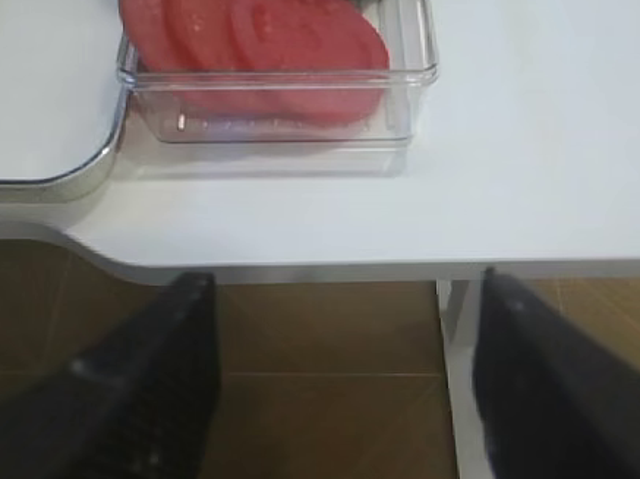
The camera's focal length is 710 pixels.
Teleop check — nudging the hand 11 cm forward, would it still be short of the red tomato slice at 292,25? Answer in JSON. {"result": true}
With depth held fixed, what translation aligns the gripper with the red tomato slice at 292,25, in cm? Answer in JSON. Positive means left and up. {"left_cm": 2.5, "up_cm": 1.2}
